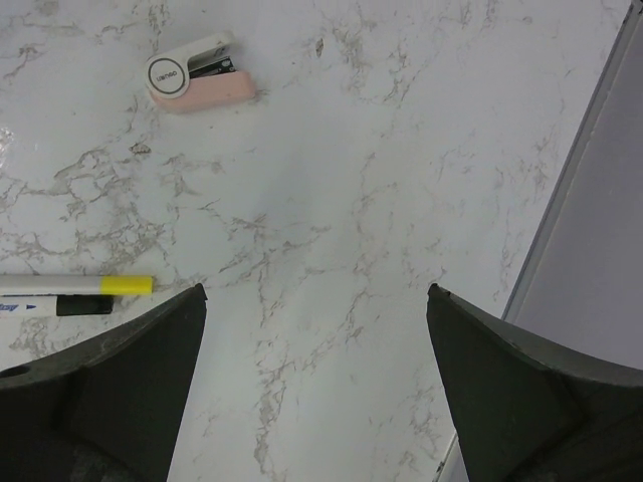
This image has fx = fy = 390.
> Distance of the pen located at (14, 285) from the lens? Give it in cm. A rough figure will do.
23 cm
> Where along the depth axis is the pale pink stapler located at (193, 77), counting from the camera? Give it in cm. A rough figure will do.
25 cm
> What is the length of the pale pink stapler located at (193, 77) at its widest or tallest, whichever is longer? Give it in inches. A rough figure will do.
2 in
